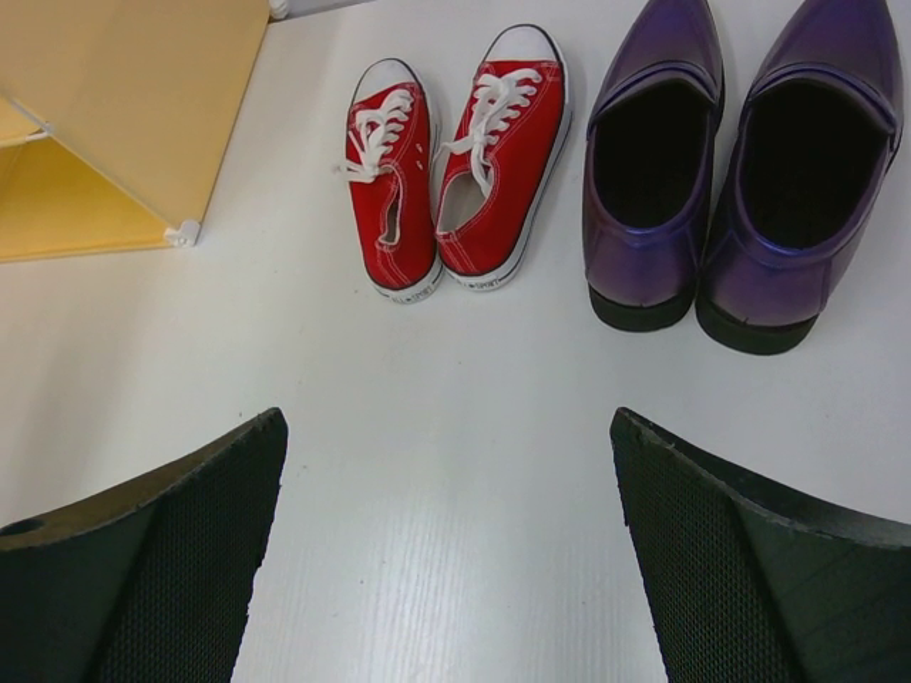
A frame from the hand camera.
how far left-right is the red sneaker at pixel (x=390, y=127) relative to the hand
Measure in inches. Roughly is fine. 2 inches to the left
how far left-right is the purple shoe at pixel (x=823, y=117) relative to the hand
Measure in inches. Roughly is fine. 9 inches to the right
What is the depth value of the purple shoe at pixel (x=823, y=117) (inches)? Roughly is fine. 13 inches
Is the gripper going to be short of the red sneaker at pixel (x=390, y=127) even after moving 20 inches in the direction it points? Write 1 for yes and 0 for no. 0
